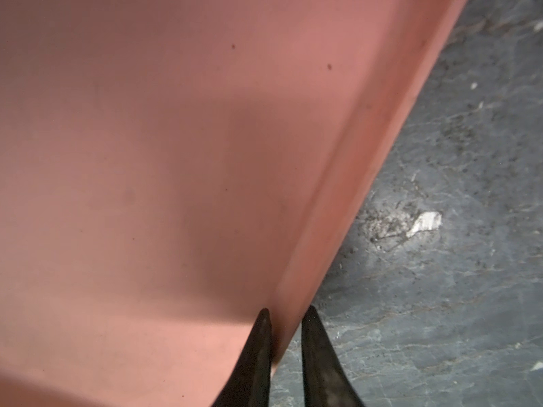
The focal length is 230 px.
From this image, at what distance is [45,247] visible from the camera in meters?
0.098

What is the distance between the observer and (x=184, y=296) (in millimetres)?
101

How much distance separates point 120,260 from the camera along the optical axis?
0.097m

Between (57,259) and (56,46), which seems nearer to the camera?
(56,46)

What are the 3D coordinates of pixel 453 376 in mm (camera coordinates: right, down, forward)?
(84, 75, 103)

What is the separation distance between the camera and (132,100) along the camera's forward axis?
0.244 feet

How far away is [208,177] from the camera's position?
0.265 feet

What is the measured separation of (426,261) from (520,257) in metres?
0.033

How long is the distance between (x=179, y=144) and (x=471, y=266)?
0.113 meters

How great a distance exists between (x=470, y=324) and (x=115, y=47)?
0.522ft

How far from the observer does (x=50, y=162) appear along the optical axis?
3.33 inches

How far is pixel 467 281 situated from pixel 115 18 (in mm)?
145

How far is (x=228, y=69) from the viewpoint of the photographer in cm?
6.8

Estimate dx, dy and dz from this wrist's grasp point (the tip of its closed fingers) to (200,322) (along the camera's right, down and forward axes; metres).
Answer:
(-0.037, 0.002, 0.009)

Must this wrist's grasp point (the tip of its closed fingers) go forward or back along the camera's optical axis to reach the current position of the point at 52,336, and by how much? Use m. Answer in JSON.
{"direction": "forward", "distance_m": 0.021}

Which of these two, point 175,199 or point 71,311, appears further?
point 71,311

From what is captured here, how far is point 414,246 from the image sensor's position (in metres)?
0.081

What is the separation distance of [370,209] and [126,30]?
0.301 feet

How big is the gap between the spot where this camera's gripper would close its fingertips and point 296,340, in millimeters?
16

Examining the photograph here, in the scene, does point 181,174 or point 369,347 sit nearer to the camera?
point 181,174

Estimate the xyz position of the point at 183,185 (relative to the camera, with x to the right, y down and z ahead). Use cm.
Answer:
(-3.1, -0.6, 8.3)

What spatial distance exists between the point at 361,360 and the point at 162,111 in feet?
0.415

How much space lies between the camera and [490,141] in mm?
65

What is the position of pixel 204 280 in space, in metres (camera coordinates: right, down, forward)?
(-0.027, 0.029, 0.097)

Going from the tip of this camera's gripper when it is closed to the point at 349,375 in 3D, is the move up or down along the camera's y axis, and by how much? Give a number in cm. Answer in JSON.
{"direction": "down", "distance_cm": 3.0}
